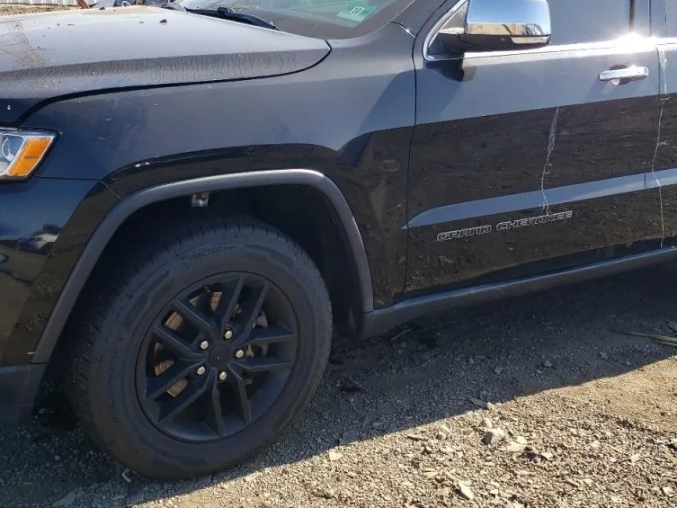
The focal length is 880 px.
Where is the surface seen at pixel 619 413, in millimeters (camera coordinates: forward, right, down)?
(3590, 1137, 641)

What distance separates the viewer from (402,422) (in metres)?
3.45

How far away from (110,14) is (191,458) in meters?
1.72

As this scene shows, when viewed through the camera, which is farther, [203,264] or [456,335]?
[456,335]

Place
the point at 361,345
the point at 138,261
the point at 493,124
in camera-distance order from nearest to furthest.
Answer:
the point at 138,261, the point at 493,124, the point at 361,345

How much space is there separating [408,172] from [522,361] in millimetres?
1335

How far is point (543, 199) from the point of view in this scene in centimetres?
345

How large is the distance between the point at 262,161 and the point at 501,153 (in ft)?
3.27

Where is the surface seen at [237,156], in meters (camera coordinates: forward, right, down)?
(2.72, -0.31, -0.30)

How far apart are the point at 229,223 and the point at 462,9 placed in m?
1.19

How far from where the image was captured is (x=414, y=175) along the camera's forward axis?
3087 mm

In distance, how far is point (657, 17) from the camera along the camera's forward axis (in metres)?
3.78

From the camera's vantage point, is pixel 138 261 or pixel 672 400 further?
pixel 672 400

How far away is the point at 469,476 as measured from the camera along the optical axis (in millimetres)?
3101

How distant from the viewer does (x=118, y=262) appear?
272 cm

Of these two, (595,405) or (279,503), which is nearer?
(279,503)

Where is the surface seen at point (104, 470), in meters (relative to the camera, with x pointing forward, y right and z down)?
(3.05, -0.79, 0.74)

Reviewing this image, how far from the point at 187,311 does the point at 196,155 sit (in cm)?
50

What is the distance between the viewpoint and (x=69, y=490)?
9.67ft

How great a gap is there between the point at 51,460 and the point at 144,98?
4.39ft

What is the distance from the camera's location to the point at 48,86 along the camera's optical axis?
2.52 m

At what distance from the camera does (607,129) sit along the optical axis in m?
3.57

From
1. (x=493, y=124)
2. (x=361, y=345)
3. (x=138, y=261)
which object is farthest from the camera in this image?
(x=361, y=345)
